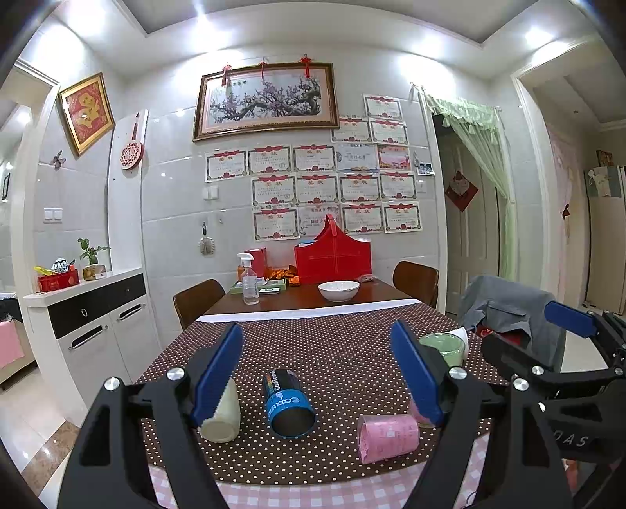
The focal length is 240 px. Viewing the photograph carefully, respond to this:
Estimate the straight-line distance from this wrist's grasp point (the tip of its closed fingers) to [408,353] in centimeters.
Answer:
5.4

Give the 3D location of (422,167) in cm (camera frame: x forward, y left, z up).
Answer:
(148.8, -76.0, 66.6)

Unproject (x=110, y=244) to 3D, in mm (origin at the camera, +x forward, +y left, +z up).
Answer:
(1308, 1517, 130)

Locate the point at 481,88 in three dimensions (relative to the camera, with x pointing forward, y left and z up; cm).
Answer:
(145.8, -163.3, 170.2)

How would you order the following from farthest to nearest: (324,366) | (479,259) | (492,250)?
(479,259), (492,250), (324,366)

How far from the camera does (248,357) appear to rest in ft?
1.751

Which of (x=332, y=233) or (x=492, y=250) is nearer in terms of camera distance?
(x=332, y=233)

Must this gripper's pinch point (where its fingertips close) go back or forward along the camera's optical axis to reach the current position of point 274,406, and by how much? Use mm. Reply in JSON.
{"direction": "forward", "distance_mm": 153}

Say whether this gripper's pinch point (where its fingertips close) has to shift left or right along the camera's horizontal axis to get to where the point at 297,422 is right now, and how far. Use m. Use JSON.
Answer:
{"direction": "left", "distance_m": 0.024}

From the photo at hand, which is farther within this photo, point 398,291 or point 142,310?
point 142,310

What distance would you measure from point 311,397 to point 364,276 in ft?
3.148

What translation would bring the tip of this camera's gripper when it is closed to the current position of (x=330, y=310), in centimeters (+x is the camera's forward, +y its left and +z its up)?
(70.8, -5.4, -13.5)

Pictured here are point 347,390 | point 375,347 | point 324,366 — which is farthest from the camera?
point 375,347

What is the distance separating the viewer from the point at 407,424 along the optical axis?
0.745ft

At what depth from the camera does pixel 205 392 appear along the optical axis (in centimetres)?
7.4

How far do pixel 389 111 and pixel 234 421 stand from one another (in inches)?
72.64

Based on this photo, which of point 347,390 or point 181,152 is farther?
point 181,152

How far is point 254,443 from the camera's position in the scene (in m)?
0.265

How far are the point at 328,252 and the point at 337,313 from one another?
53.3 cm

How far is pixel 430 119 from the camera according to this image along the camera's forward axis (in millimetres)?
1438

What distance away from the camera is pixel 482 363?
0.381m

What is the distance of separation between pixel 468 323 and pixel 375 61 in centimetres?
190.4

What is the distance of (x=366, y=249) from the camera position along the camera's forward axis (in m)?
1.307

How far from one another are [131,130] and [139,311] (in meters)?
1.342

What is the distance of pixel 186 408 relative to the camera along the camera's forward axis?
6.3 cm

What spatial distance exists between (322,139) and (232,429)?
1.546 metres

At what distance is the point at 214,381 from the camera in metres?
0.082
